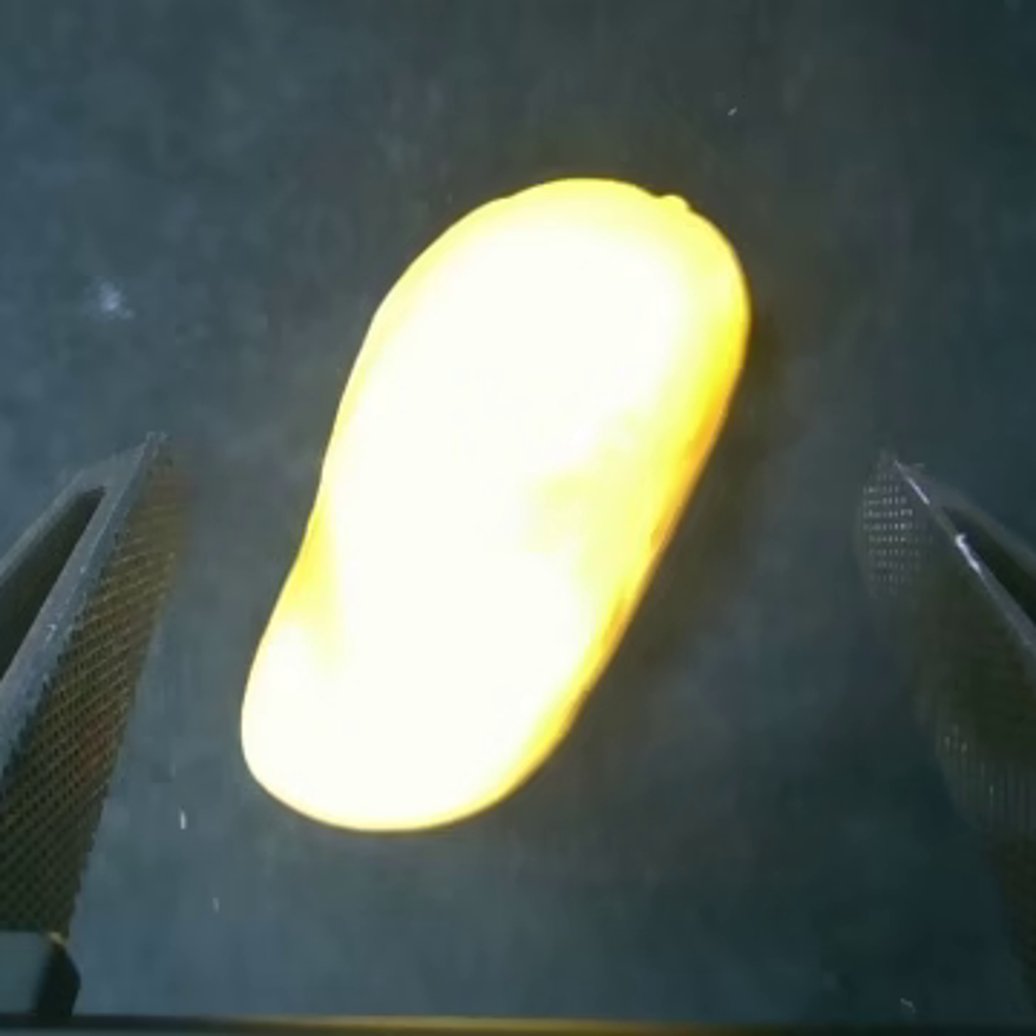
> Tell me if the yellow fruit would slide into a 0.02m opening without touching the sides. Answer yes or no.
No
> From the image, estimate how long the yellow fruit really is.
0.110m
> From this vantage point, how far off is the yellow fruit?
0.134m
